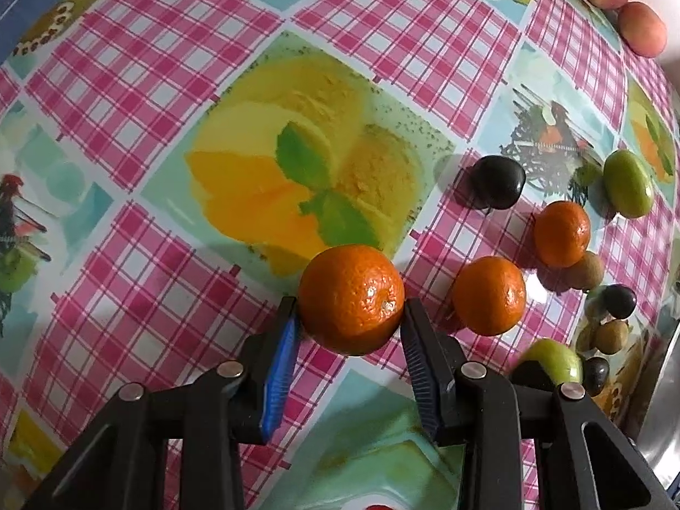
Need to know the nearer one: the green apple at (556, 359) or the orange at (352, 294).
a: the orange
b: the green apple

a: the orange

How much is the width of the orange at (352, 294)?
a: 0.010 meters
b: 0.036 meters
c: 0.019 meters

b: 0.036 meters

